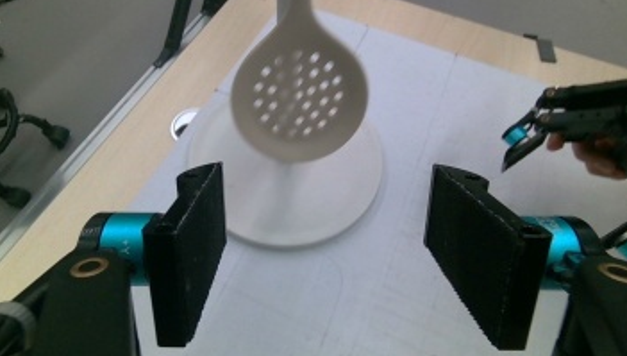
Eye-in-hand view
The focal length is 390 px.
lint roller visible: false
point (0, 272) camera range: 36.3 centimeters
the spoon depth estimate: 29.5 centimeters
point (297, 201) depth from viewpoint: 39.1 centimeters
